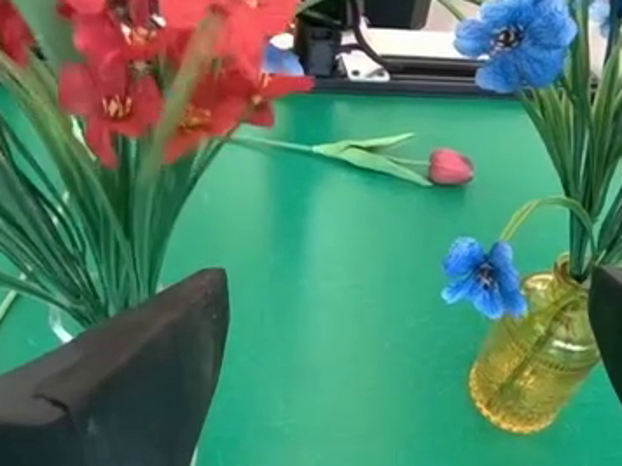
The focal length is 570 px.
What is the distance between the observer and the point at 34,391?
0.064 m

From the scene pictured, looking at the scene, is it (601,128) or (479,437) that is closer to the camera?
(601,128)

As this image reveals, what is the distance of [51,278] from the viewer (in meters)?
0.181

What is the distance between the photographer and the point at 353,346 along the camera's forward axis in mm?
410

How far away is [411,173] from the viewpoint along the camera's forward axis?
1.828 ft

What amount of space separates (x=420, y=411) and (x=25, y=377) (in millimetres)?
343

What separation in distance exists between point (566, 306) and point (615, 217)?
64 millimetres

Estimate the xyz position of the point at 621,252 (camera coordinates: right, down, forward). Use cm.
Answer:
(15.4, 1.0, 26.9)

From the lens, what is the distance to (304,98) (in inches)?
25.76

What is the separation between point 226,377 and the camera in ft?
1.266

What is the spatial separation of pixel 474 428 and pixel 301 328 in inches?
5.42

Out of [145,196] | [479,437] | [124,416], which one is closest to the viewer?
[124,416]

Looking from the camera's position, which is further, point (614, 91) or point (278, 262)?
point (278, 262)

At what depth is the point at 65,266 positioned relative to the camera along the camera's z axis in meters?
0.178

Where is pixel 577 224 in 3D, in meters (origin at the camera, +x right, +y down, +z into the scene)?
(0.131, -0.004, 0.268)

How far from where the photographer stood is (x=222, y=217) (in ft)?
1.639

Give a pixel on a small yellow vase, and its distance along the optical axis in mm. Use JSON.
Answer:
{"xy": [535, 355], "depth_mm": 315}
